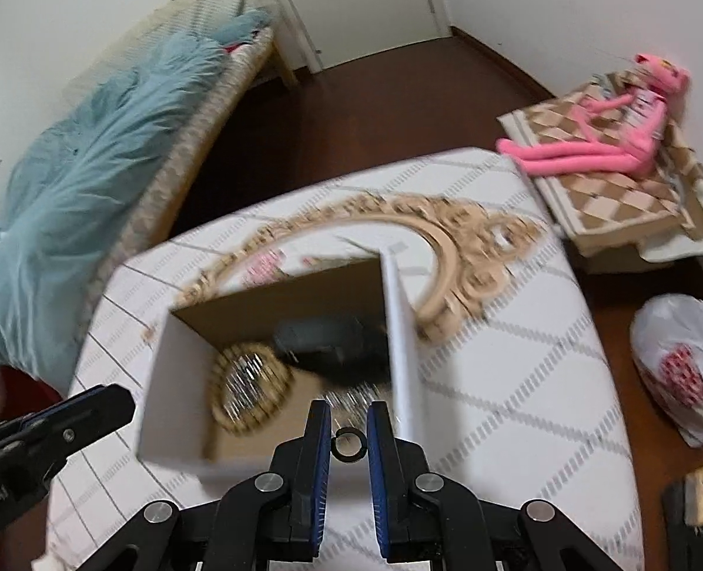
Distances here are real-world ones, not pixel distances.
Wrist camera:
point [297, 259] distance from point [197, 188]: 147.3 cm
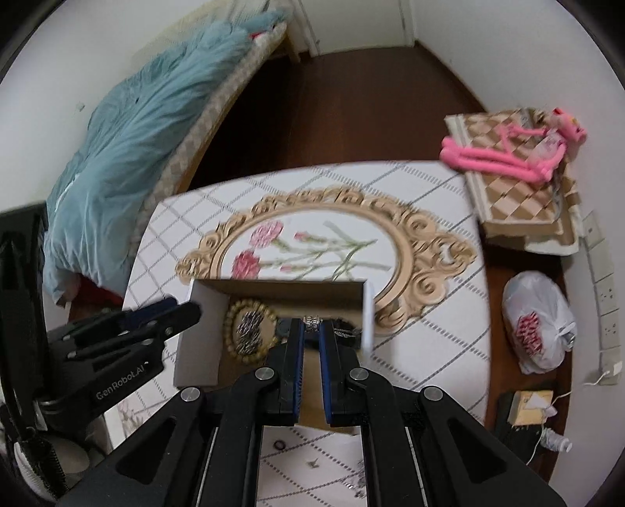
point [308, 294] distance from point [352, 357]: 13.8 cm
